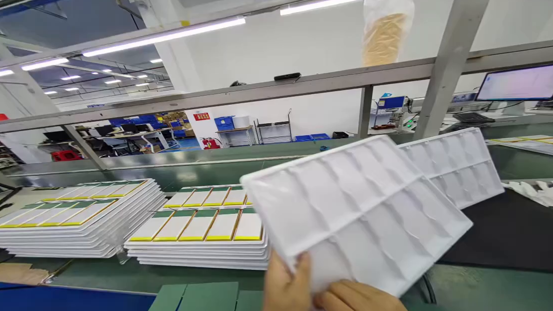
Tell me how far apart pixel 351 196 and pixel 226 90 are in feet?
1.742

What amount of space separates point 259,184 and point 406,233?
10.95 inches

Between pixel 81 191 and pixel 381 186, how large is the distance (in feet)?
3.541

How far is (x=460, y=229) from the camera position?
1.047 feet

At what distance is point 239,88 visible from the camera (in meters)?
0.512

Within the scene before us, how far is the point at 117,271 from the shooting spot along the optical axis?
1.519 feet

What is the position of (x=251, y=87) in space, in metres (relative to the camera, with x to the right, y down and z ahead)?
(-0.085, -0.292, 0.511)

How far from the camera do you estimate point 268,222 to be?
0.646 ft

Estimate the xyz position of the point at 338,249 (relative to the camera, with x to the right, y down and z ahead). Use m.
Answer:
(0.084, 0.172, 0.218)

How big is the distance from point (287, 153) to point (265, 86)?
1.309 meters

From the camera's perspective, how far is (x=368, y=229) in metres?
0.249

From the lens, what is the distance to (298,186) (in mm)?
231

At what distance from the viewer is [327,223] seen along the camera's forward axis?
224 mm

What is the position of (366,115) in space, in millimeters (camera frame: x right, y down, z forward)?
(524, -308, 963)

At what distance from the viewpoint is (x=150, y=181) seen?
0.641 metres

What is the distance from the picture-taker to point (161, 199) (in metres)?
0.669
